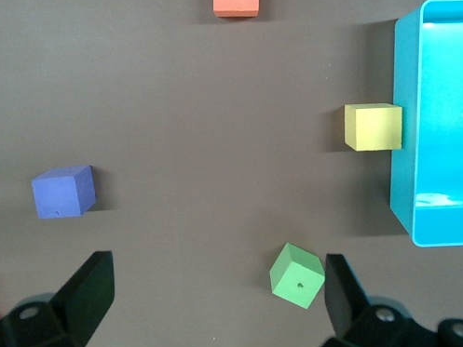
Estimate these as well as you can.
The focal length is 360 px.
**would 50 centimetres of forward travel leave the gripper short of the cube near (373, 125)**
no

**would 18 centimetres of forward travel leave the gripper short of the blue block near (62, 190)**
yes

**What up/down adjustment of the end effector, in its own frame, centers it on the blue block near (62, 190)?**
6.4 centimetres down

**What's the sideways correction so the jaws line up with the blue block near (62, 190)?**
24.6 centimetres left

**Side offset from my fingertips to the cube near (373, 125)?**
18.7 centimetres right

